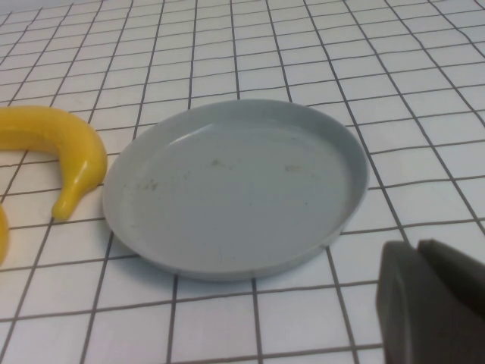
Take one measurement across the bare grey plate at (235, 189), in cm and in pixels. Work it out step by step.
Real size ≈ 18.4 cm
Edge pixels: (103, 210), (367, 169)
Apparent size = √((367 - 103)² + (210 - 169)²) = 267 px
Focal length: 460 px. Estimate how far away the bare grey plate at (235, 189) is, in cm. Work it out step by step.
Distance from the camera = focal length × real size / apparent size = 460 × 18.4 / 267 = 31.7 cm
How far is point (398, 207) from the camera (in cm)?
31.2
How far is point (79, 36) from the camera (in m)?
0.596
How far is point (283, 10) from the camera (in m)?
0.584
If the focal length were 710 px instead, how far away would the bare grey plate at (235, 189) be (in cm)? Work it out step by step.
Distance from the camera = focal length × real size / apparent size = 710 × 18.4 / 267 = 48.9 cm
